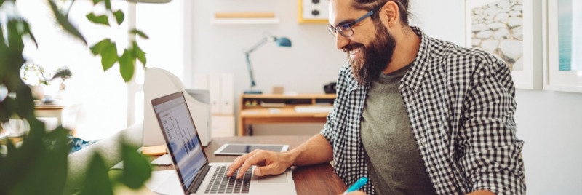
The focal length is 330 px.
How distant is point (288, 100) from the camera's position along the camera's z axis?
11.0 feet

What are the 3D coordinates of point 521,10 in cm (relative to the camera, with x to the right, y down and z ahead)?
(102, -39, 148)

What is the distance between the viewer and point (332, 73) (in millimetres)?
3631

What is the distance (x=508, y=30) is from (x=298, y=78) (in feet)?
7.34

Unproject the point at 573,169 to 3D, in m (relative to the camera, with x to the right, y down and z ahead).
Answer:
(1.05, 0.27, 1.24)

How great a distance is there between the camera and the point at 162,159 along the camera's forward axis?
1170 millimetres

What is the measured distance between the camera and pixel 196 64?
11.7 feet

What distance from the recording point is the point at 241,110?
304 centimetres

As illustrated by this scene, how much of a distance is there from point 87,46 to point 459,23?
7.58 ft

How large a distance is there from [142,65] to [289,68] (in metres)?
3.39

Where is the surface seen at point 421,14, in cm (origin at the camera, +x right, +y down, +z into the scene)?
(108, -68, 276)

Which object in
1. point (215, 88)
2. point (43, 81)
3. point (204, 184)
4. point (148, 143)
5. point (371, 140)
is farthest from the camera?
point (215, 88)

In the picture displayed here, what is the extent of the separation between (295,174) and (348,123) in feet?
1.11

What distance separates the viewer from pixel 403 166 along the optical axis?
1.05 m

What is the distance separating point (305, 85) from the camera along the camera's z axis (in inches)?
143

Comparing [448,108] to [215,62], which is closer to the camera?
[448,108]

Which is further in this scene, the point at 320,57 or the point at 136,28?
the point at 320,57

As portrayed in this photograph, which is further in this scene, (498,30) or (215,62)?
(215,62)

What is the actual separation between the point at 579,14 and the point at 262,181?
3.96ft

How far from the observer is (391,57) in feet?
3.77

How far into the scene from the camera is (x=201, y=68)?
357 cm

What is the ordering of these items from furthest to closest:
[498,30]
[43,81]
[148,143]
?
[498,30]
[148,143]
[43,81]

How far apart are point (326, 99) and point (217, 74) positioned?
106cm
